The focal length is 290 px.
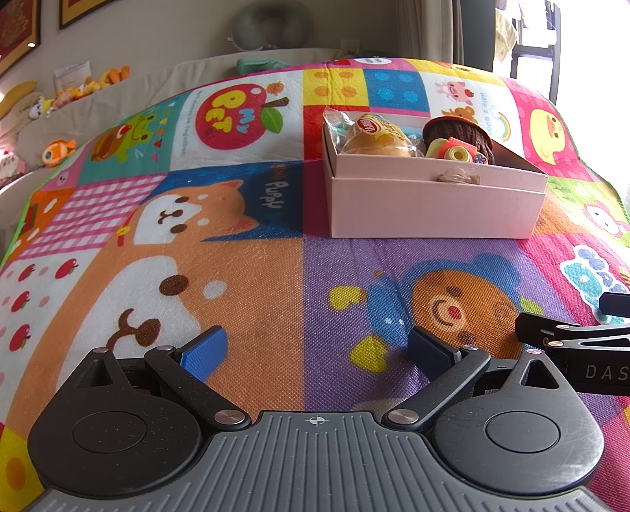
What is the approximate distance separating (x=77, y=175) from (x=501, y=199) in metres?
0.598

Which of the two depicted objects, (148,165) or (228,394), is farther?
(148,165)

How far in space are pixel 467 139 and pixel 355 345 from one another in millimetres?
218

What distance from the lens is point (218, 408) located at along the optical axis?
0.064 metres

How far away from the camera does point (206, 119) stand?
0.385 m

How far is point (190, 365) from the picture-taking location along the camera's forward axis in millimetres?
98

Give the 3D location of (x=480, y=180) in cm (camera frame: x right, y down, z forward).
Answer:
(12.6, -6.1, 19.6)

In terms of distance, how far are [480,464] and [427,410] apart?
0.074 feet

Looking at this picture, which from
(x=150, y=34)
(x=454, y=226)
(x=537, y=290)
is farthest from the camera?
(x=150, y=34)

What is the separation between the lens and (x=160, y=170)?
0.376 metres

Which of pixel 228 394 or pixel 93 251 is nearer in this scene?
pixel 228 394

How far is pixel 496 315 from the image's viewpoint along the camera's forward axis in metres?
0.161

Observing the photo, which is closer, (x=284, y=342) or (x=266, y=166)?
(x=284, y=342)

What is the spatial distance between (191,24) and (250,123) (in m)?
1.058

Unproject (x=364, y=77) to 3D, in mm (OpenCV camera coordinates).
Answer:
(76, -289, 398)

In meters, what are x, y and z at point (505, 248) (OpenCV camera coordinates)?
(0.165, -0.011, 0.219)

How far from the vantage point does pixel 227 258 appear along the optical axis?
0.694ft

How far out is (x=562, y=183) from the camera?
37.1 cm

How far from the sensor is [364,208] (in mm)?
211

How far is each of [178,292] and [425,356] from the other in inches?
6.13

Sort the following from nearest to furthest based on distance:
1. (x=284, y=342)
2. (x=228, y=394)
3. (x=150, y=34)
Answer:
(x=228, y=394)
(x=284, y=342)
(x=150, y=34)

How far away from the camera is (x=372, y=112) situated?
389mm

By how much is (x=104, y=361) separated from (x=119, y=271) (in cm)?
15.7
